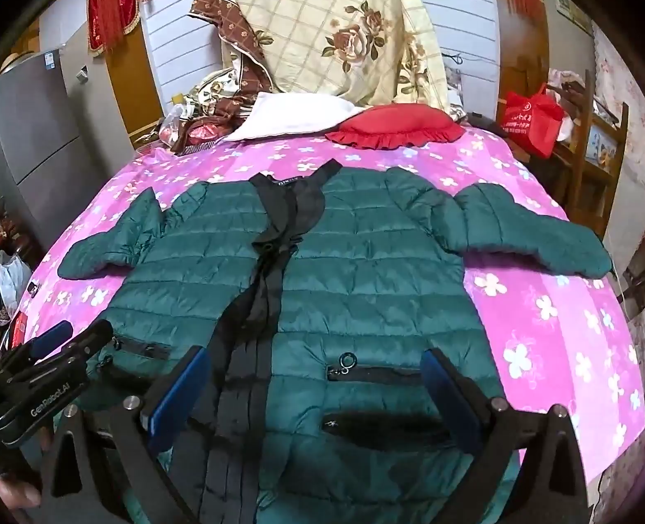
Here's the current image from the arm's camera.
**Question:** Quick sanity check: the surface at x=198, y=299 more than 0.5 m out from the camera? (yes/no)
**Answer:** no

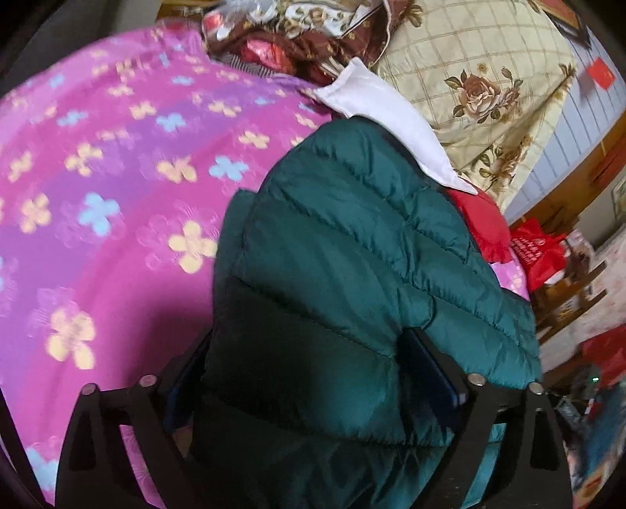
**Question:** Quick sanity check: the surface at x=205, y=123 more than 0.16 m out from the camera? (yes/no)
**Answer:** yes

